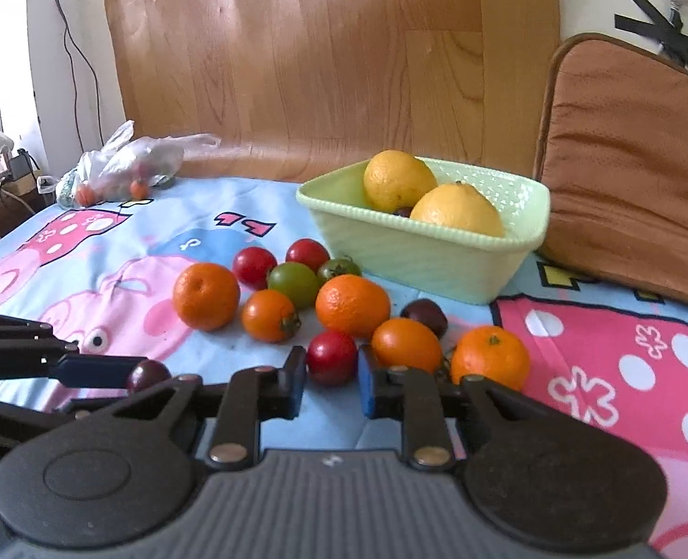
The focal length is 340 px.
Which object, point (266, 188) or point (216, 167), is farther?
point (216, 167)

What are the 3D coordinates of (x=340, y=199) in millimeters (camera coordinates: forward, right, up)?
(280, -3, 66)

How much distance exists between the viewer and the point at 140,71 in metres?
0.48

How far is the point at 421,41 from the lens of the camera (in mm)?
311

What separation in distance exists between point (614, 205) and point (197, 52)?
0.62 m

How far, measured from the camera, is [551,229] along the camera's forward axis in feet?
0.93

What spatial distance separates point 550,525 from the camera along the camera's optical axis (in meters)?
0.04

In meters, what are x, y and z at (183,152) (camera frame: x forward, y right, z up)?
(0.463, -0.245, 0.195)

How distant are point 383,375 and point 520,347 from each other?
7.6cm

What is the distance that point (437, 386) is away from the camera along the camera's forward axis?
0.282ft

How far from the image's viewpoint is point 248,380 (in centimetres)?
8.8

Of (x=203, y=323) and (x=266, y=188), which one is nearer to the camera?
(x=203, y=323)

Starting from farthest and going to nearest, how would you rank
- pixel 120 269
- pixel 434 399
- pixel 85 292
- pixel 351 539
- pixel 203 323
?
pixel 120 269 → pixel 85 292 → pixel 203 323 → pixel 434 399 → pixel 351 539

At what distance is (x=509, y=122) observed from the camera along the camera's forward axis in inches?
13.14

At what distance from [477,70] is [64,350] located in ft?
1.43

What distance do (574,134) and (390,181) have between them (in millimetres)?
231

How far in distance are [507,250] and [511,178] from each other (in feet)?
0.52

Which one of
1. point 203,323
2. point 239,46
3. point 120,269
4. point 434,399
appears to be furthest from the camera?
point 239,46

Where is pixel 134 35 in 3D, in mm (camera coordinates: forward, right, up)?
(432, -387, 458)

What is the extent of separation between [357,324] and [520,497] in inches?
4.97

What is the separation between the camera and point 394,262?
217 mm

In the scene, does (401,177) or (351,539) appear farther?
(401,177)

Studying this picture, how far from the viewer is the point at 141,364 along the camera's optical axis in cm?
14.6
